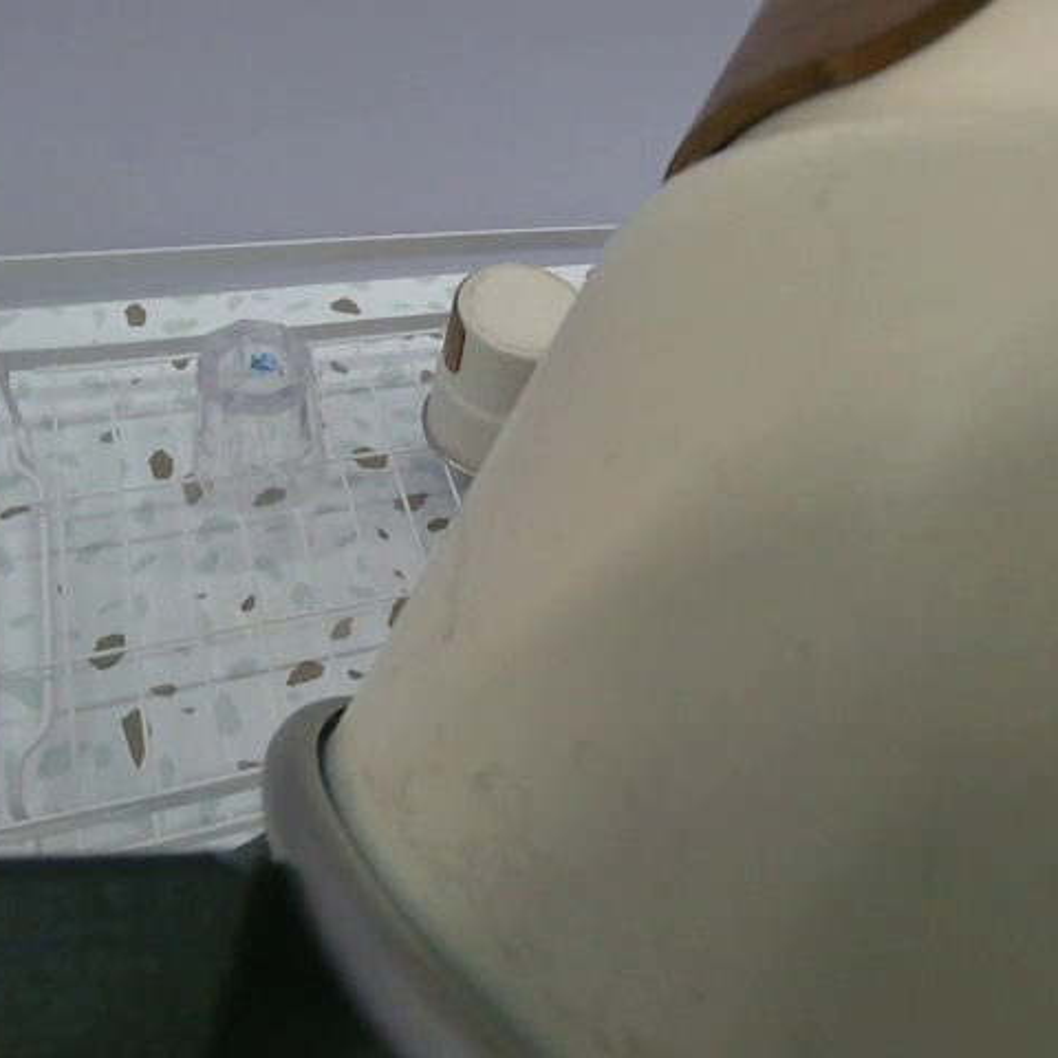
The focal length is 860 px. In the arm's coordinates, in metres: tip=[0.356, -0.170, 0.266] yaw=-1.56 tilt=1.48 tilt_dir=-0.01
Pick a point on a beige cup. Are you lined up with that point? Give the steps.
Beige cup: pixel (510, 307)
Spot straight below the gripper: (377, 963)
Error right in the picture ≈ 0.032 m
Error up in the picture ≈ 0.251 m
Picture right, in the arm's axes = (cos(yaw), sin(yaw)) = (cos(-1.56), sin(-1.56)) = (0.011, -1.000)
Picture up, in the arm's axes = (-sin(yaw), cos(yaw)) = (1.000, 0.011)
Move = error right × picture right + error up × picture up = 0.032 × (0.011, -1.000) + 0.251 × (1.000, 0.011) = (0.251, -0.029) m
Goal = tip + move = (0.356, -0.170) + (0.251, -0.029) = (0.607, -0.199) m
Distance to move = √(0.251² + (-0.029)²) = 0.253 m
Lined up (within 0.02 m)? 0.253 ≥ 0.02, so no
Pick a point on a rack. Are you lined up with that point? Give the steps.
Rack: pixel (117, 638)
Spot straight below the gripper: (377, 963)
Error right in the picture ≈ -0.134 m
Error up in the picture ≈ 0.136 m
Picture right, in the arm's axes = (cos(yaw), sin(yaw)) = (cos(-1.56), sin(-1.56)) = (0.011, -1.000)
Picture up, in the arm's axes = (-sin(yaw), cos(yaw)) = (1.000, 0.011)
Move = error right × picture right + error up × picture up = -0.134 × (0.011, -1.000) + 0.136 × (1.000, 0.011) = (0.135, 0.135) m
Goal = tip + move = (0.356, -0.170) + (0.135, 0.135) = (0.491, -0.035) m
Distance to move = √(0.135² + 0.135²) = 0.191 m
Lined up (within 0.02 m)? 0.191 ≥ 0.02, so no
